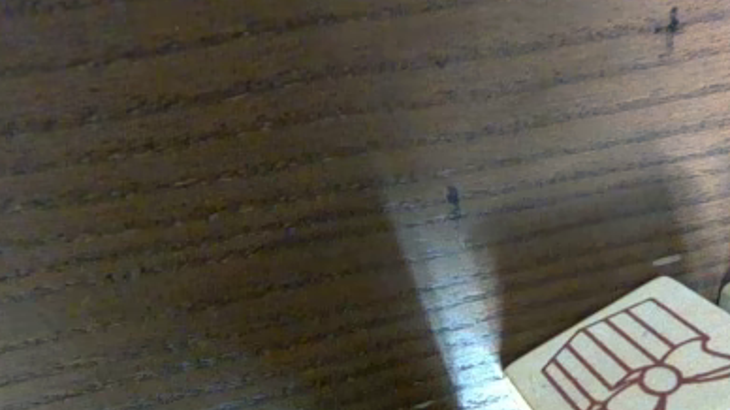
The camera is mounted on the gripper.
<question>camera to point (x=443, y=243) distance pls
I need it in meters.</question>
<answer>0.085 meters</answer>
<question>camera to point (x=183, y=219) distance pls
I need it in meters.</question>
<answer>0.076 meters</answer>
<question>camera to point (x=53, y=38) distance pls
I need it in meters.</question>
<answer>0.069 meters</answer>
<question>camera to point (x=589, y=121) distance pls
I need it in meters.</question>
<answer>0.084 meters</answer>
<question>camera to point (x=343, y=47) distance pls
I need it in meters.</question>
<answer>0.075 meters</answer>
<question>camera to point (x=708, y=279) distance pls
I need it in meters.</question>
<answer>0.097 meters</answer>
